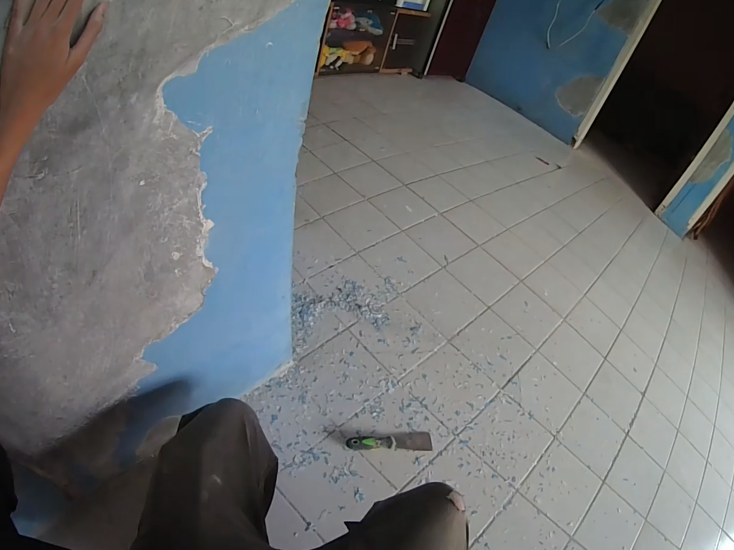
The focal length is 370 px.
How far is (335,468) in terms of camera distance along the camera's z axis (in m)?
0.748

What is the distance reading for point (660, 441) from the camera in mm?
852

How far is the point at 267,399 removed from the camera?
2.794ft

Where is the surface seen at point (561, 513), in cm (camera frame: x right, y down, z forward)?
(45.8, 59.7, 69.2)

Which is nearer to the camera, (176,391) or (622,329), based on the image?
(176,391)

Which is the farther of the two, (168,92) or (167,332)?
(167,332)

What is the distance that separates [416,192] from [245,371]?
989mm

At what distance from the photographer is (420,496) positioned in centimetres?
47.9

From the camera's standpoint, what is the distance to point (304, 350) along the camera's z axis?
959 mm

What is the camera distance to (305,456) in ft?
2.481

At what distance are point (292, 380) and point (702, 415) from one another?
1529 mm

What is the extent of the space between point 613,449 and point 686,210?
2.175 metres

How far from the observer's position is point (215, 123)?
38.7cm

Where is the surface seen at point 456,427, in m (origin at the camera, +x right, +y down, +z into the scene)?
(0.210, 0.374, 0.843)

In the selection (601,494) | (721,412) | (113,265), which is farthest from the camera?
(721,412)

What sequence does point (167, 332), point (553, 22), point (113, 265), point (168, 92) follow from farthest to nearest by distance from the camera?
point (553, 22), point (167, 332), point (113, 265), point (168, 92)

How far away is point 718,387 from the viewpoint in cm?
106.9

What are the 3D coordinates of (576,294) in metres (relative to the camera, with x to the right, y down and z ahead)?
(0.783, 0.067, 1.247)

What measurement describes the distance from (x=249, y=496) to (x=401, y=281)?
32.14 inches

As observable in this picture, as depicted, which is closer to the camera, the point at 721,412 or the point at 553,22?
the point at 721,412

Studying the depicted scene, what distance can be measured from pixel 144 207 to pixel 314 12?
29.6cm

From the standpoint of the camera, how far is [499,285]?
3.973 feet

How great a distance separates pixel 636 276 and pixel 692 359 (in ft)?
1.658
